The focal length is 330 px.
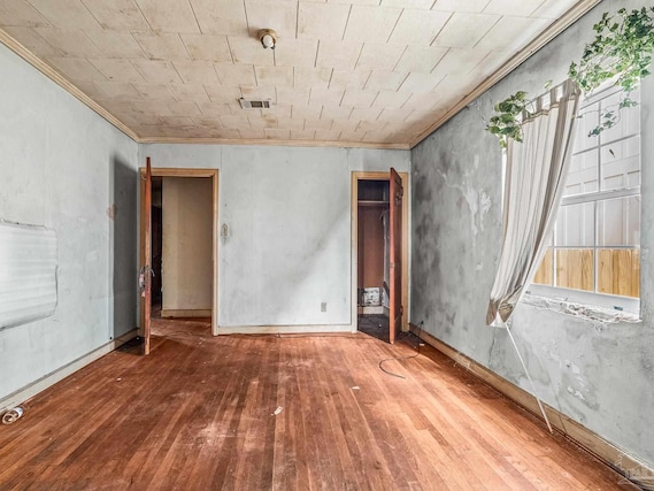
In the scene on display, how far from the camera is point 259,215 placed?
15.0ft

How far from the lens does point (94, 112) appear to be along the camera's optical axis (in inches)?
133

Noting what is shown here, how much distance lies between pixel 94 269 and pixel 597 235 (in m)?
4.36

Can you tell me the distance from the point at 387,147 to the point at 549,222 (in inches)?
116

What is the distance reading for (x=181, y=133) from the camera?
4.24 meters

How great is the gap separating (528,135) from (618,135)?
0.50 meters

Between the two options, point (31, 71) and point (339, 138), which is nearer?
point (31, 71)

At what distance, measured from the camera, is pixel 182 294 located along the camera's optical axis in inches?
219

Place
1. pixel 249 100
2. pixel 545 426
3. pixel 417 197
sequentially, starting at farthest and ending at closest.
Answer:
pixel 417 197, pixel 249 100, pixel 545 426

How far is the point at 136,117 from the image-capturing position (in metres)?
3.71

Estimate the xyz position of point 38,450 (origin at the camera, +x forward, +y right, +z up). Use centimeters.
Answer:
(189, -171, -121)

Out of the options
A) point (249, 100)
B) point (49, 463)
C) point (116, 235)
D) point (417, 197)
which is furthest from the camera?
point (417, 197)

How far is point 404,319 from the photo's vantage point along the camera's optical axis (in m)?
4.83

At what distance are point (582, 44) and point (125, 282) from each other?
4882mm

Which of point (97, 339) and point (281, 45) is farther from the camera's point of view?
point (97, 339)

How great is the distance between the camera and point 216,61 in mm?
2592

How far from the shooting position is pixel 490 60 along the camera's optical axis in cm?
265

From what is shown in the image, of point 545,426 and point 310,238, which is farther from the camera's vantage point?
point 310,238

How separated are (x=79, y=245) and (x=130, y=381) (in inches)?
55.6

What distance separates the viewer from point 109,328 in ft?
12.1

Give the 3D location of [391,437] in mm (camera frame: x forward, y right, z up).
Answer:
(2123, 401, -1211)

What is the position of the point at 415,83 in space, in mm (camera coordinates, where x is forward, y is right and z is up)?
(3001, 779, 1438)

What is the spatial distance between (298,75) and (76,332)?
10.4ft
